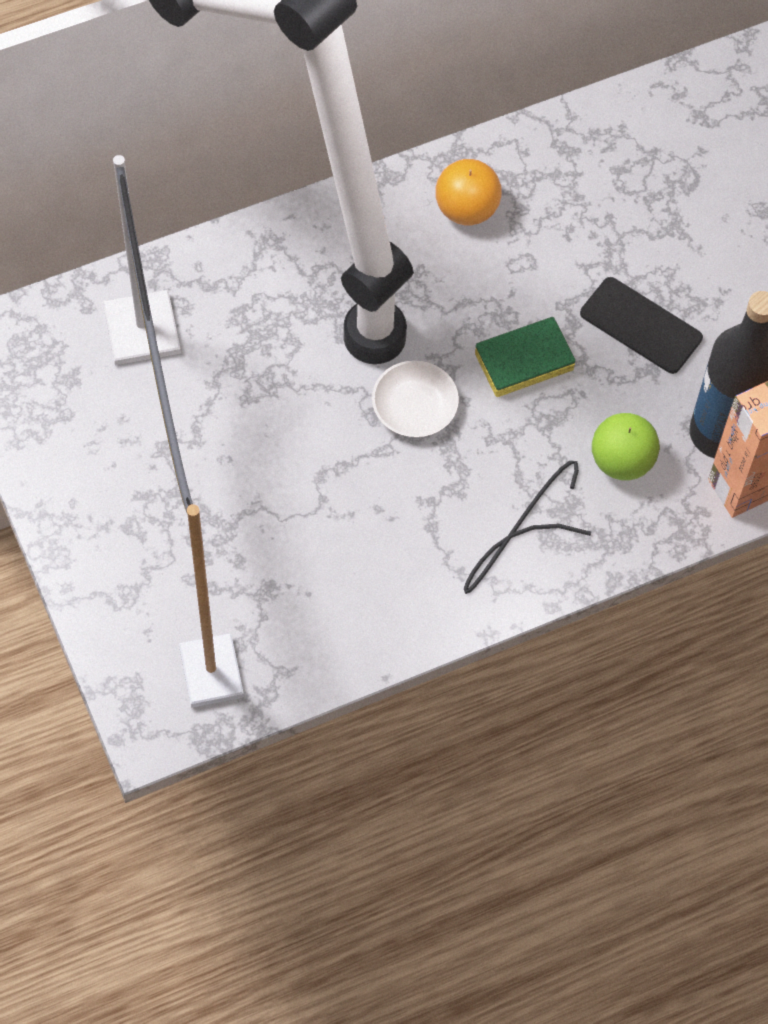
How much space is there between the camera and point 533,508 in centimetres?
281.1

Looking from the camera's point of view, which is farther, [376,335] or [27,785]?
[27,785]

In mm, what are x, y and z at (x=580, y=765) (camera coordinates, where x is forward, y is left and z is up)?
(3587, -293, -378)

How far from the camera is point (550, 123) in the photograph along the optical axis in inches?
119.86

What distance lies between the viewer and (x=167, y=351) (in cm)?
287.5

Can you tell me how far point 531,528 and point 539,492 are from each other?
0.157ft

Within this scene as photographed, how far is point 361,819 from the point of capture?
354.3 centimetres

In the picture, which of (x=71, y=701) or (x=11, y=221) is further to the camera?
(x=71, y=701)

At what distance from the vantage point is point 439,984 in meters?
3.439

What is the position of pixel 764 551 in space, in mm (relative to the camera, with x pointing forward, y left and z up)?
(3745, -593, -62)

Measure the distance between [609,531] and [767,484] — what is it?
19.0cm

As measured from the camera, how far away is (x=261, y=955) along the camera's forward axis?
135.89 inches

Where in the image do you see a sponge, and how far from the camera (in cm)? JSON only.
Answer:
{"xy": [524, 356], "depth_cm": 287.1}

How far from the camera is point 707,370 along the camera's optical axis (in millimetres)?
2724

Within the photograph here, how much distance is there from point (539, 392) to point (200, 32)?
586 millimetres

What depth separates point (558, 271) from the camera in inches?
116.17

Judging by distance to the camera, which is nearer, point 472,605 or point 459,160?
point 472,605

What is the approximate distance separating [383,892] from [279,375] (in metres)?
0.954
